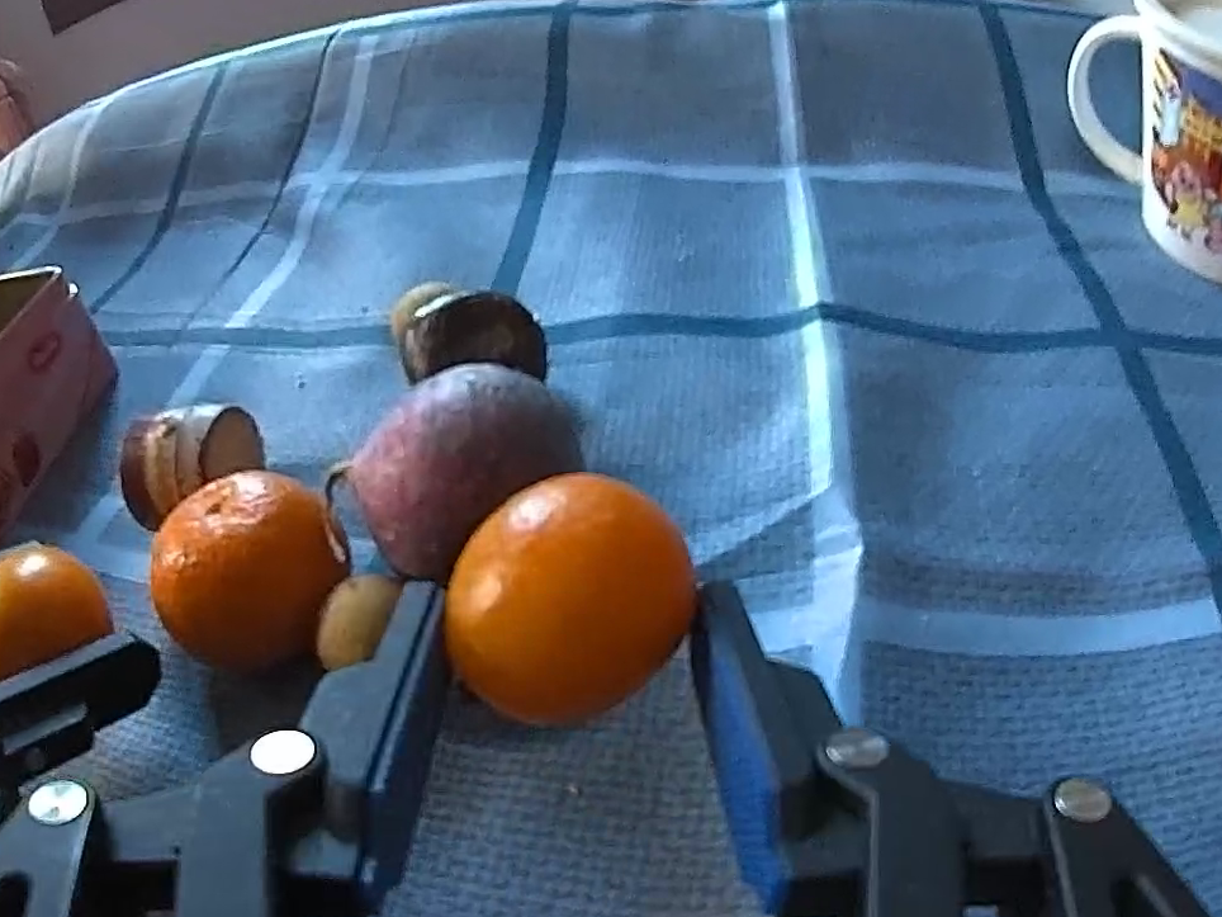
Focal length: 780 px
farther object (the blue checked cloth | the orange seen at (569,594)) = blue checked cloth
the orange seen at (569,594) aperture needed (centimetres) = 4
